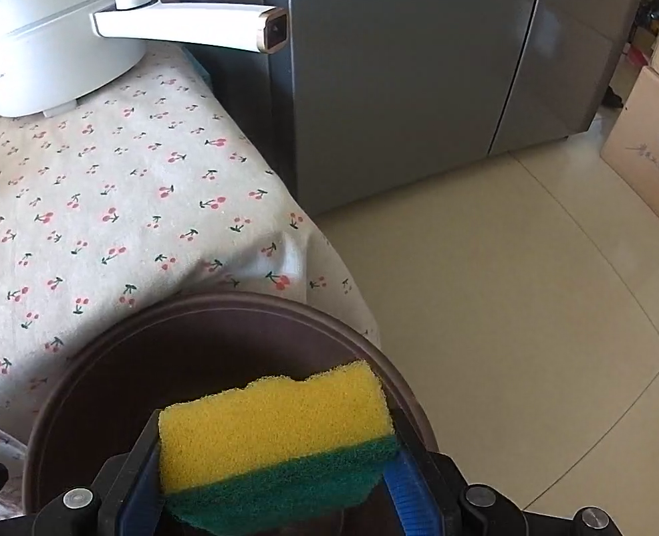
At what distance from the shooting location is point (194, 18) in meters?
0.286

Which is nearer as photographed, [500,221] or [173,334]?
[173,334]

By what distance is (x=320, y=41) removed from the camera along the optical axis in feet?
1.307

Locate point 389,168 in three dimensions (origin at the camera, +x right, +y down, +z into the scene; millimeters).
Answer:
(94, -154, 622)

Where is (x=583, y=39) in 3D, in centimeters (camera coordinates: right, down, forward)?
(50.5, -45.5, 60.1)

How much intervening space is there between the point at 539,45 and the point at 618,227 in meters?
0.428

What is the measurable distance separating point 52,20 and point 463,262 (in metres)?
0.646

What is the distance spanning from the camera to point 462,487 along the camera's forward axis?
0.078 meters

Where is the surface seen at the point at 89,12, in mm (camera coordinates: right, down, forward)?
(-231, -273, 310)

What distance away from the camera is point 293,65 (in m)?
0.409

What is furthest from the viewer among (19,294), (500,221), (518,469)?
(500,221)

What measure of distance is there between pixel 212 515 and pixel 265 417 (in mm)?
31

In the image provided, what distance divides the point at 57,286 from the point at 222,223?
0.391ft

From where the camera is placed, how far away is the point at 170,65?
1.408ft

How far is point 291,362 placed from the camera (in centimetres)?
29.3

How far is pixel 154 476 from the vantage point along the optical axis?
0.081m

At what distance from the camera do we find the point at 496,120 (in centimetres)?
66.5

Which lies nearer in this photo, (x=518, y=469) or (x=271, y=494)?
(x=271, y=494)

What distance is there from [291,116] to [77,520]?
471 mm

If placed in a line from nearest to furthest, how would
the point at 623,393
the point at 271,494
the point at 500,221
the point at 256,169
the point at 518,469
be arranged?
the point at 271,494
the point at 256,169
the point at 518,469
the point at 623,393
the point at 500,221

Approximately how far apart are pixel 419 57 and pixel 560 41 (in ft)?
1.146

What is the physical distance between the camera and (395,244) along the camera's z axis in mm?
651
